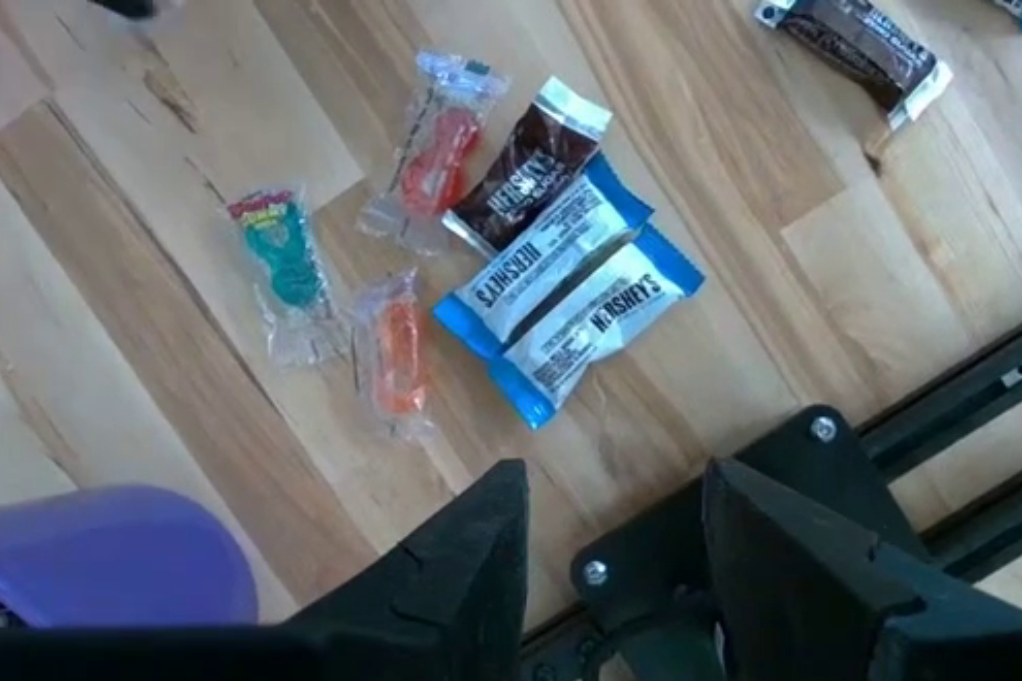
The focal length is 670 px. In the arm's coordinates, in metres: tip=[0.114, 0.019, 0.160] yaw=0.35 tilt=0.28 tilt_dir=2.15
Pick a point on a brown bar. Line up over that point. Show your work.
Brown bar: at (531, 176)
Where the gripper would land: (614, 379)
Gap right in the picture ~ -0.034 m
Gap up in the picture ~ 0.083 m
Picture right, in the arm's axes = (cos(yaw), sin(yaw)) = (cos(0.35), sin(0.35)) = (0.939, 0.343)
Picture up, in the arm's axes = (-sin(yaw), cos(yaw)) = (-0.343, 0.939)
Move = gap right * picture right + gap up * picture up = -0.034 * (0.939, 0.343) + 0.083 * (-0.343, 0.939) = (-0.060, 0.066) m
Target = tip + move = (0.114, 0.019) + (-0.060, 0.066) = (0.054, 0.085) m
Length of the move = sqrt((-0.060)**2 + 0.066**2) = 0.089 m
Already lined up (within 0.02 m)? 0.089 >= 0.02, so no
